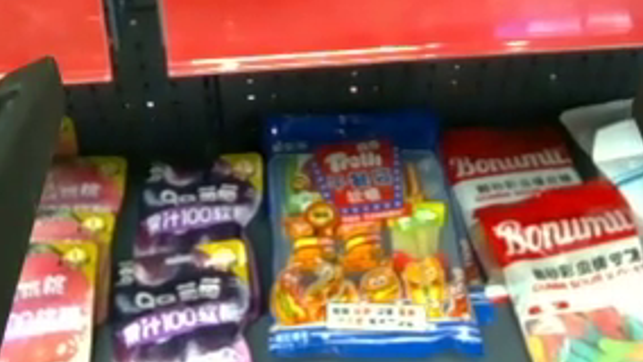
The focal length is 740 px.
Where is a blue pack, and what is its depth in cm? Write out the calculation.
Pixel: (372, 292)
Edges: (274, 238), (458, 233)
Span in the image = sqrt((458 - 274)^2 + (238 - 233)^2) = 184 px
Physical span ≈ 15.3 cm
Distance = focal length * physical span / span in the image = 740 * 15.3 / 184 = 61.5 cm
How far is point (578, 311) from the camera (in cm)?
57.5
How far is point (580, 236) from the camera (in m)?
0.60
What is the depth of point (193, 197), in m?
0.66
